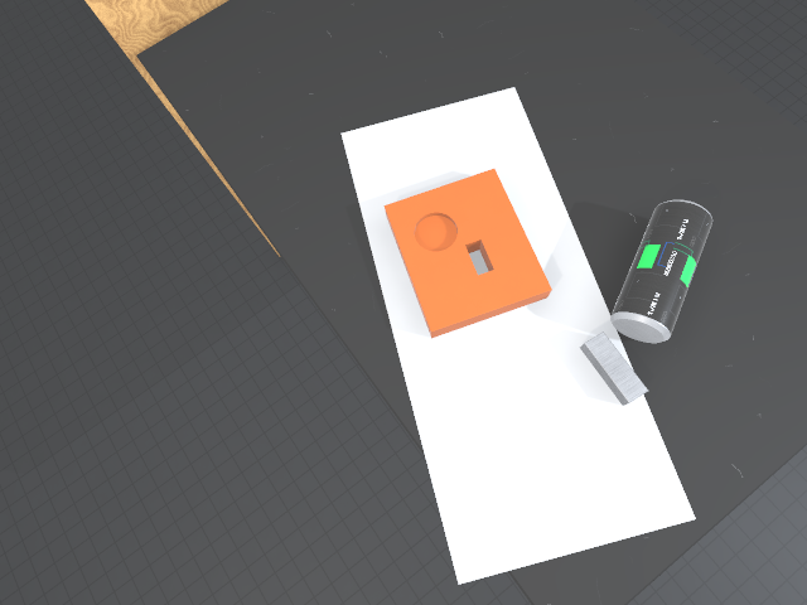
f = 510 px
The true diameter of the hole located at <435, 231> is 4.4 centimeters.
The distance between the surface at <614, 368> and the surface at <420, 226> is 23.4 centimeters.
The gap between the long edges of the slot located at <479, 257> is 1.7 centimeters.
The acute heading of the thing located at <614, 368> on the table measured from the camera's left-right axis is 60 degrees.
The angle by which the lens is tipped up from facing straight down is 19 degrees.
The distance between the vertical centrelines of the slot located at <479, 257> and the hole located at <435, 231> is 5.2 centimeters.
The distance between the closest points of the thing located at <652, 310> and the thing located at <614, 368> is 1.2 centimeters.
